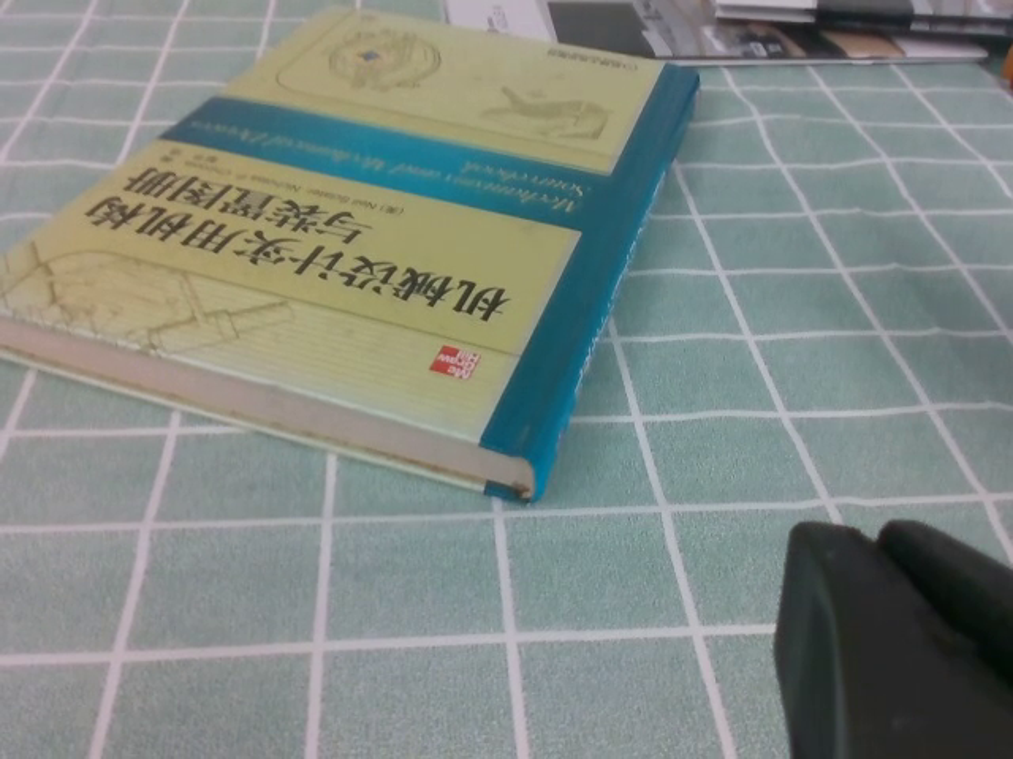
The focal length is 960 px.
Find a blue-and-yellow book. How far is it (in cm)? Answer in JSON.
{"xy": [368, 256], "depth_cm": 33.1}
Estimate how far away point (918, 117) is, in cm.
47.9
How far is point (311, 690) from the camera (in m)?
0.23
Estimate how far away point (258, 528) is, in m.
0.27
